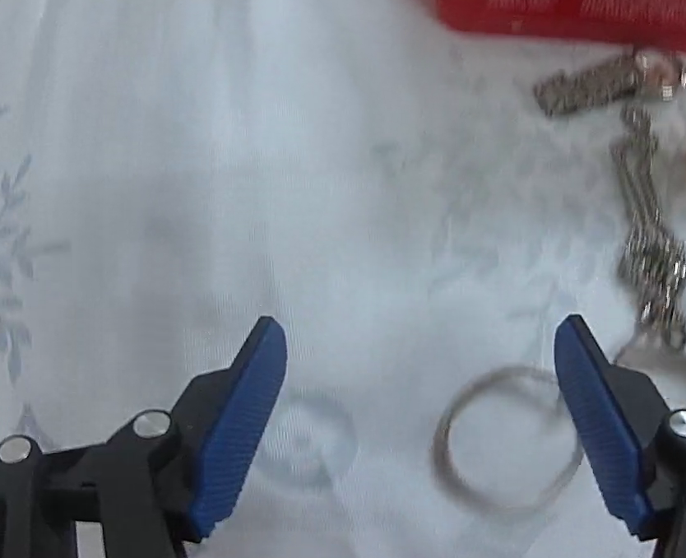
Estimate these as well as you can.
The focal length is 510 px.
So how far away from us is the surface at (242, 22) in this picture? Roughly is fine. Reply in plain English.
Maybe 21 cm.
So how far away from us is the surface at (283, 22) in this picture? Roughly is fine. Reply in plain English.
Maybe 21 cm.
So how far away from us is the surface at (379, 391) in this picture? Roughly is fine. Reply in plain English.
Maybe 16 cm.
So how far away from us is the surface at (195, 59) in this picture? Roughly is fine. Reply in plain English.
Maybe 21 cm.
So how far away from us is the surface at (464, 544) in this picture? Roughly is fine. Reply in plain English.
Maybe 14 cm.
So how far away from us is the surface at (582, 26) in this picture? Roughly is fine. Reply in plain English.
Maybe 19 cm.
